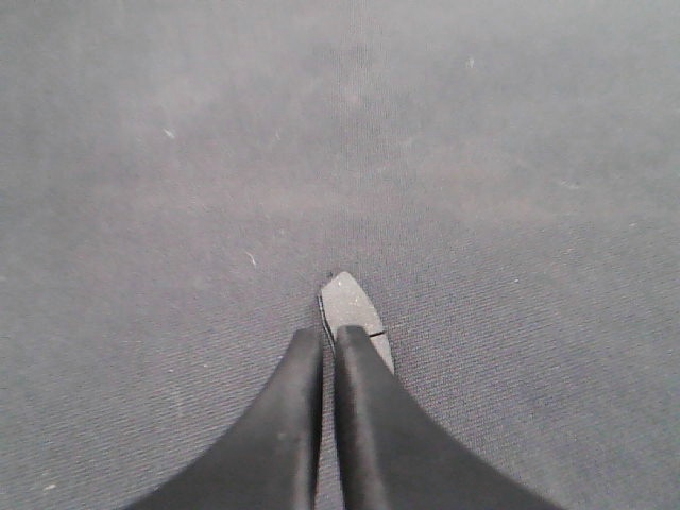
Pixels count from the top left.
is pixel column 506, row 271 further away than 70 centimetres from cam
No
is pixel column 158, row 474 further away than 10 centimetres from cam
Yes
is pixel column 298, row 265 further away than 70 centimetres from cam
No
